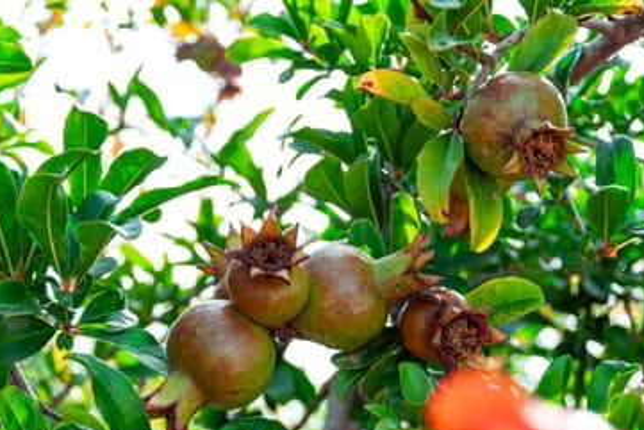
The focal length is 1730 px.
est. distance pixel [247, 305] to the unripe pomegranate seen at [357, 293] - 5 cm
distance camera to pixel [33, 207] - 73 cm
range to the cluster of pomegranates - 75 cm
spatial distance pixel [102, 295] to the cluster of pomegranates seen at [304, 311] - 9 cm
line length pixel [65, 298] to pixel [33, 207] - 4 cm
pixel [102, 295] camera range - 76 cm
